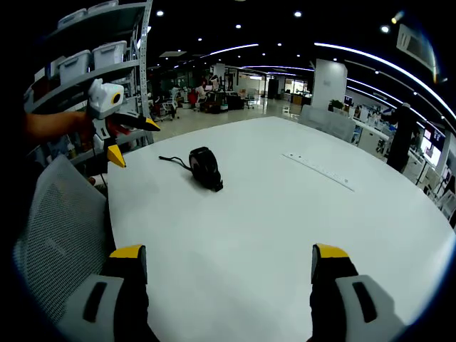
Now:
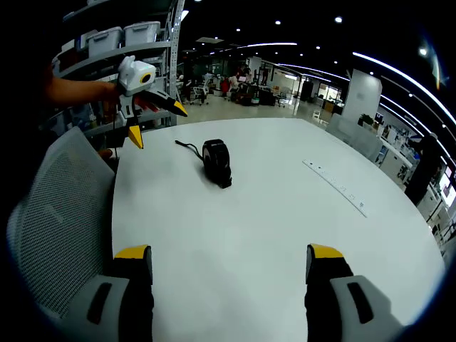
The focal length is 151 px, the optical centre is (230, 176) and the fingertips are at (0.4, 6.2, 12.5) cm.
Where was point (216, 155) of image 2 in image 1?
[204, 162]
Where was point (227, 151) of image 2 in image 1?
[214, 156]
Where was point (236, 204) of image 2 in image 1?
[229, 206]
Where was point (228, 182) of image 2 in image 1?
[219, 185]
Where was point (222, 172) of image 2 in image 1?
[212, 176]
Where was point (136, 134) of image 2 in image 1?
[116, 153]
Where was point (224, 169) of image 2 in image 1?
[214, 173]
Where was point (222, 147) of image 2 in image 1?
[209, 154]
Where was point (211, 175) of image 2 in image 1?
[203, 181]
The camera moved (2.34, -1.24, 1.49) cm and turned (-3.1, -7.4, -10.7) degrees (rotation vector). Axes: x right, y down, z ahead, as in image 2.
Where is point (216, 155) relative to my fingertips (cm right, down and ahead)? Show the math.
In image 1: (204, 162)
Lens distortion: small
With the camera's turn undone = (204, 162) rotated by (3.1, 7.4, 10.7) degrees = (227, 151)
Disparity in x = 227 - 216 = 11 px
Pixels from centre = 227 - 230 = -3 px
Depth = (focal length * move right - pixels from centre * move ahead) / disparity = (151 * 2.34 - (-3) * 1.49) / 11 = (353.34 - (-4.47)) / 11 = 357.81 / 11 = 32.5 cm
Right of the camera ≈ -3.2 cm
Down from the camera ≈ -4.5 cm
Offset = (right, down, depth) - fingertips = (-3.2, -4.5, 32.5) - (0.4, 6.2, 12.5) = (-3.6, -10.7, 20.0) cm
Between the fingers? no
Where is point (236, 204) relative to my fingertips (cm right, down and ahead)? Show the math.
In image 1: (229, 206)
Lens distortion: small
With the camera's turn undone = (229, 206) rotated by (3.1, 7.4, 10.7) degrees = (244, 199)
Disparity in x = 244 - 236 = 8 px, too small to triangulate
Depth by eye ≈ 31.1 cm
Right of the camera ≈ 1.3 cm
Down from the camera ≈ 6.0 cm
Offset = (right, down, depth) - fingertips = (1.3, 6.0, 31.1) - (0.4, 6.2, 12.5) = (0.9, -0.2, 18.6) cm
Between the fingers? no
